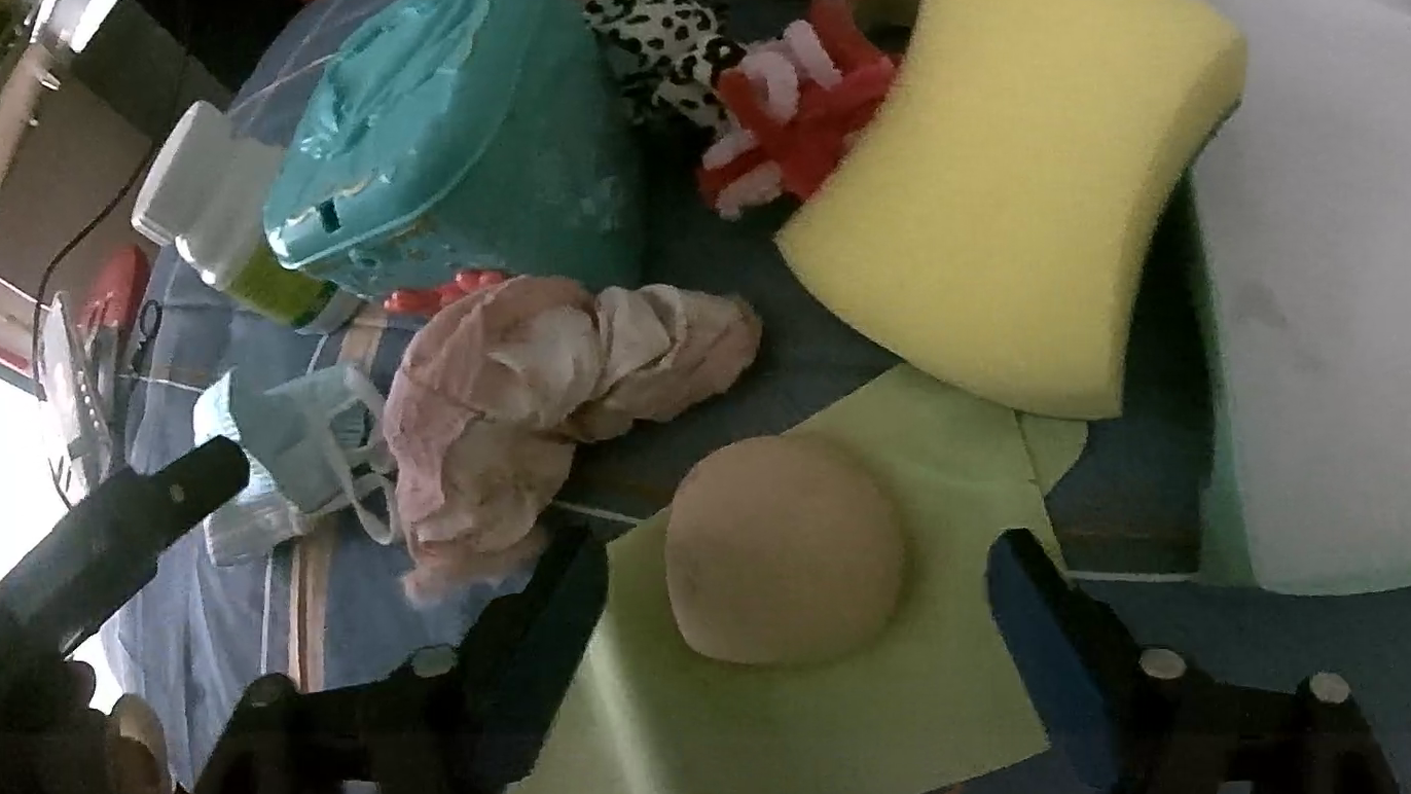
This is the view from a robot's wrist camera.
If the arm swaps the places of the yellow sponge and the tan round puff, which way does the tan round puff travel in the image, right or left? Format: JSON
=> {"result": "right"}
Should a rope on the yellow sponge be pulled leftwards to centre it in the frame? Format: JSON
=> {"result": "yes"}
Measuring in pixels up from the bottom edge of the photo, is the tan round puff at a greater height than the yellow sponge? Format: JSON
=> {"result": "no"}
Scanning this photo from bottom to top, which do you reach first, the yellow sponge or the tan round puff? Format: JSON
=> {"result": "the tan round puff"}
